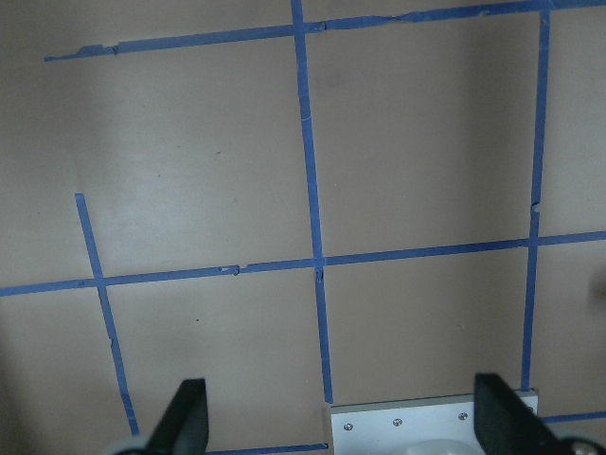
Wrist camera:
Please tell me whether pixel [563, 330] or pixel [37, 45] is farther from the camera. Pixel [563, 330].
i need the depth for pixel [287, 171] Around 18.0 inches.
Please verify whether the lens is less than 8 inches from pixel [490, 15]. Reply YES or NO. NO.
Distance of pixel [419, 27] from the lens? Around 16.6 inches.
